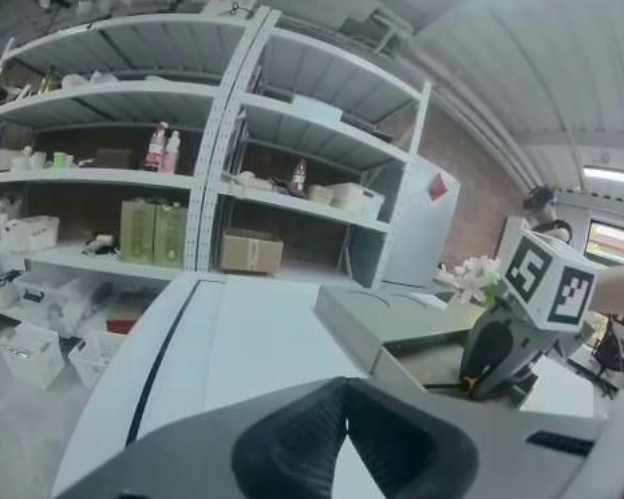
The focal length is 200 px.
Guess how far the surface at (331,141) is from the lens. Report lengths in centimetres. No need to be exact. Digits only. 114
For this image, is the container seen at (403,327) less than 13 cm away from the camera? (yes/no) no
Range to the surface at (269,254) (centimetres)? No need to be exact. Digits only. 99
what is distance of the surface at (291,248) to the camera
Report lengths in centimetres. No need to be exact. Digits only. 165
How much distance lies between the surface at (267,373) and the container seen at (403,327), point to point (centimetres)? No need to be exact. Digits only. 18
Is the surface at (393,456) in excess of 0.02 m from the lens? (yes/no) yes
